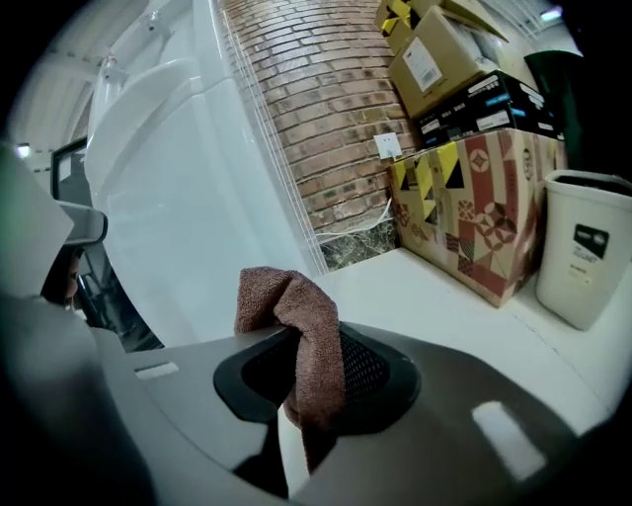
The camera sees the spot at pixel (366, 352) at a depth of 69 mm.
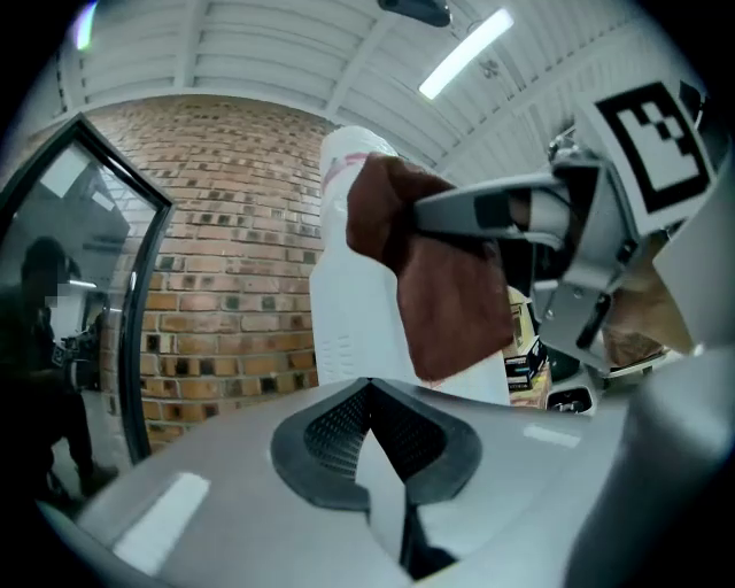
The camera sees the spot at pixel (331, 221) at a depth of 379 mm.
